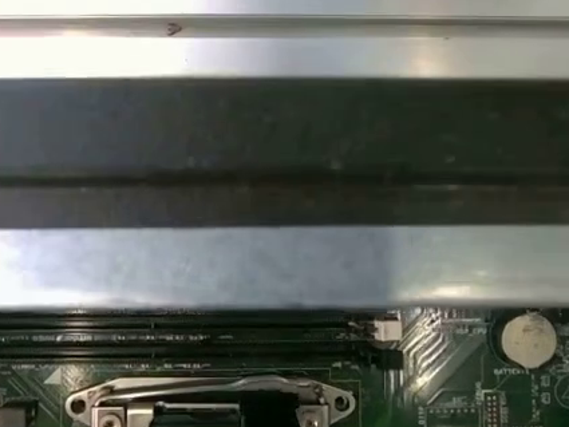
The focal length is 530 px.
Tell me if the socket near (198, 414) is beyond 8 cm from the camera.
yep
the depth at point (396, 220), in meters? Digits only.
0.044
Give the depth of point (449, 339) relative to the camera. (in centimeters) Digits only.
19.9
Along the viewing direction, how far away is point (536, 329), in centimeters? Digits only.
19.6
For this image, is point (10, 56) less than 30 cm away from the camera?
yep
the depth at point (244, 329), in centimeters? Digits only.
18.9
